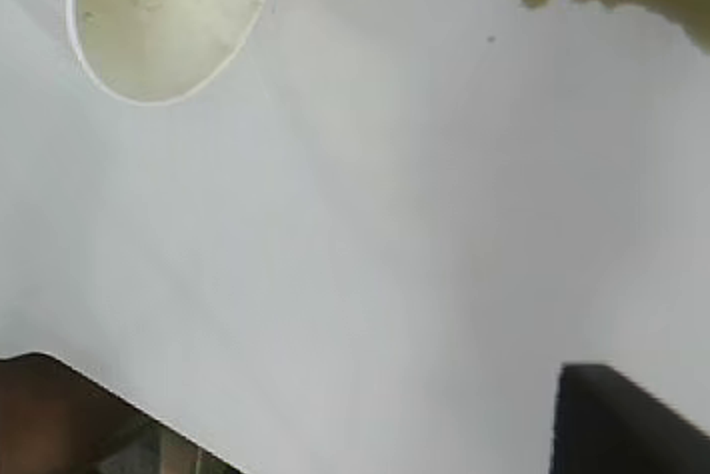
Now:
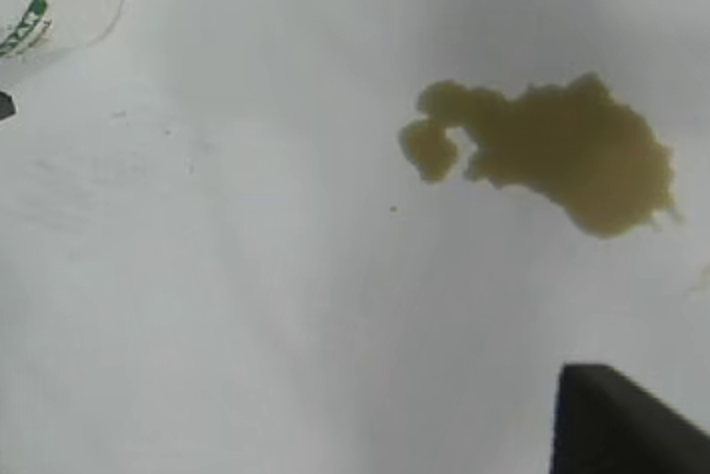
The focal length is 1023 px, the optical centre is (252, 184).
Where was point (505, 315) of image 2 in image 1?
[613, 146]
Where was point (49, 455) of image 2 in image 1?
[141, 306]
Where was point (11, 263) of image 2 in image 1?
[94, 117]
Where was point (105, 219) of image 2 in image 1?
[186, 67]
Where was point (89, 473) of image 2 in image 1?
[181, 322]
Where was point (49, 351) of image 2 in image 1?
[136, 204]
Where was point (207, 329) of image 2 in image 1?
[294, 175]
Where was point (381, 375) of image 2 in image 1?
[478, 215]
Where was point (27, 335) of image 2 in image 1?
[113, 189]
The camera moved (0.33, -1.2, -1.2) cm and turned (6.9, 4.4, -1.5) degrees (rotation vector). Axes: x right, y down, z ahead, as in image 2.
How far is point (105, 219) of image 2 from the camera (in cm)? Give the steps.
Same point in image 1: (186, 67)
Lens distortion: small
Without the rotation = (186, 67) rotated by (-6.9, -4.4, 1.5) degrees = (109, 188)
Disparity in y = 188 - 219 = -31 px
Pixels from centre = 188 - 184 = 4 px
Depth = (focal length * move down - pixels from centre * move ahead) / disparity = (1023 * (-1.2) - 4 * (-1.2)) / (-31) = (-1227.6 - (-4.8)) / (-31) = -1222.8 / (-31) = 39.4 cm
